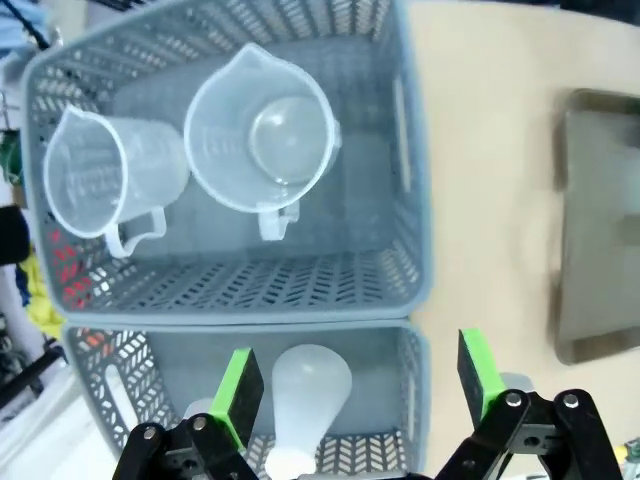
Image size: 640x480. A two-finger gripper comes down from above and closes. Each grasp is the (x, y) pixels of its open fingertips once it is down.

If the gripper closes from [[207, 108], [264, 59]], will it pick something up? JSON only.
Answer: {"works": false, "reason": "too_narrow"}

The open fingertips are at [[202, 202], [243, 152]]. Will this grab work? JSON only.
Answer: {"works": true}

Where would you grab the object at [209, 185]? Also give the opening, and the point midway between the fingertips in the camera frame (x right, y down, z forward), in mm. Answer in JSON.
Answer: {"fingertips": [[293, 135], [371, 152]], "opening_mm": 53, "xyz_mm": [6, -67, 233]}

